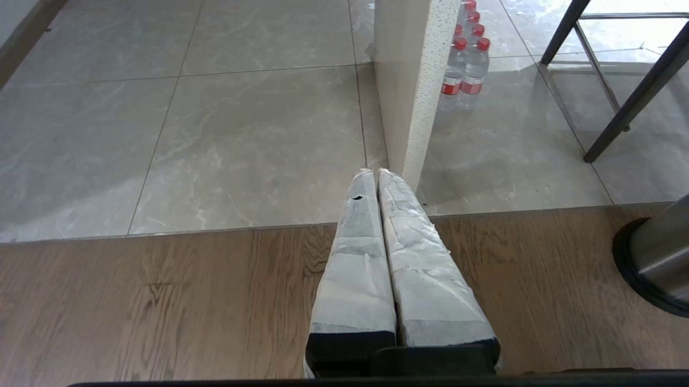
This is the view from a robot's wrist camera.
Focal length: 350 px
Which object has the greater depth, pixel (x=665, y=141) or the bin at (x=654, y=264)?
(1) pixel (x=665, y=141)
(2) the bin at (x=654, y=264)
(1)
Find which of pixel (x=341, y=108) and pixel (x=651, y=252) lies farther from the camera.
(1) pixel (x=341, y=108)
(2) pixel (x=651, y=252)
(1)
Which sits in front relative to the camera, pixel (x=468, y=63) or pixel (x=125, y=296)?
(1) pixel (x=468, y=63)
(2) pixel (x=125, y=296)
(2)
